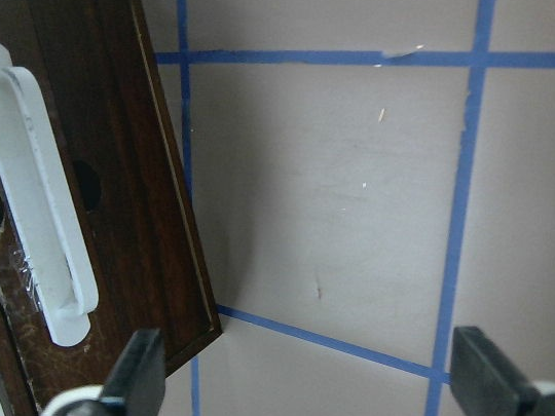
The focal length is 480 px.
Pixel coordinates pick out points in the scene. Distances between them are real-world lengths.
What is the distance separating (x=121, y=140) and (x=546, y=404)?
1.155 feet

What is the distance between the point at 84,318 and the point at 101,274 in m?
0.04

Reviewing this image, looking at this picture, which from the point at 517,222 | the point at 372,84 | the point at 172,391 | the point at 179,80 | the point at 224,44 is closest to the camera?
the point at 517,222

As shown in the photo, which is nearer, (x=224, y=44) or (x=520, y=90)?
(x=520, y=90)

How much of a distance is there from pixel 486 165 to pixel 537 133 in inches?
1.39

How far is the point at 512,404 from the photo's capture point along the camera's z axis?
108 millimetres

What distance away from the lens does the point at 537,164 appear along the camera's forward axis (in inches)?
12.13

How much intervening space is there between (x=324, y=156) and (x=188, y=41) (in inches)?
6.03

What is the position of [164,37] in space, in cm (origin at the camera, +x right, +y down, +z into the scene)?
(-9.7, -14.7, 41.8)

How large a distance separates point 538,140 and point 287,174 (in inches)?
7.10

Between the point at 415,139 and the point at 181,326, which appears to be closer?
the point at 415,139

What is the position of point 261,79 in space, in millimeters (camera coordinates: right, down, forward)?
(-13, -102, 386)

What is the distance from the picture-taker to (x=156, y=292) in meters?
0.40

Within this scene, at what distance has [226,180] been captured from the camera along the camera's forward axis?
0.42 m

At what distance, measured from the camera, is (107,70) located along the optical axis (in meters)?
0.38

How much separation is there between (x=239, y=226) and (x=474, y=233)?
0.19 m

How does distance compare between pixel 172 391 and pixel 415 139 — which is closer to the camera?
pixel 415 139

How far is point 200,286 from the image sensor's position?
0.44 metres

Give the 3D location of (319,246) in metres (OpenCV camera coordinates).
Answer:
(0.034, 0.031, 0.396)

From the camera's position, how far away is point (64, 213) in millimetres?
295

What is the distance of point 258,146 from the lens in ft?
1.32

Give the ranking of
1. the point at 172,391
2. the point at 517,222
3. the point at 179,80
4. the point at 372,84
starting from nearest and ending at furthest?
1. the point at 517,222
2. the point at 372,84
3. the point at 179,80
4. the point at 172,391

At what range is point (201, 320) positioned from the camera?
0.44 meters
